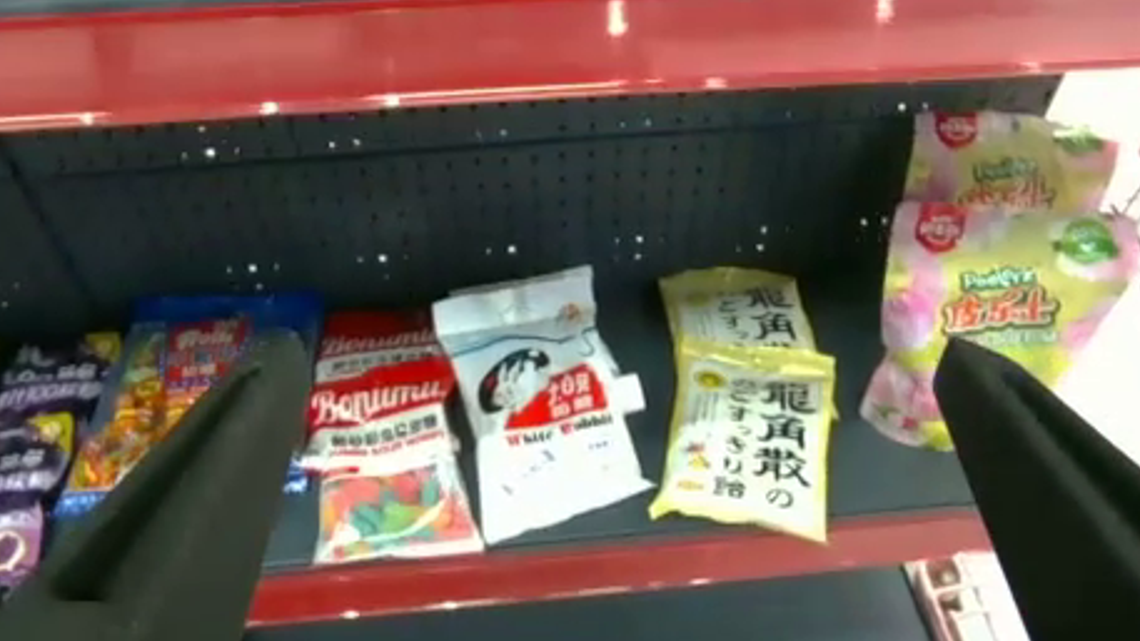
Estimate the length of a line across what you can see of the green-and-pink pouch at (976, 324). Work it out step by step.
Real size ≈ 15.5 cm
Edges: (882, 308), (1087, 343)
Size in the image = √((1087 - 882)² + (343 - 308)²) = 208 px
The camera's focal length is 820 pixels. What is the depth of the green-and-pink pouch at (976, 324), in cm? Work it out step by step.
Distance from the camera = focal length × real size / size in the image = 820 × 15.5 / 208 = 61.1 cm
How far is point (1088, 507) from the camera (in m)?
0.088
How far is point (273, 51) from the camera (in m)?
0.311
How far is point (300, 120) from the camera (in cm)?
66.2
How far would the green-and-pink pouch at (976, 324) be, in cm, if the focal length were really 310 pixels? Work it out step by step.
Distance from the camera = focal length × real size / size in the image = 310 × 15.5 / 208 = 23.1 cm
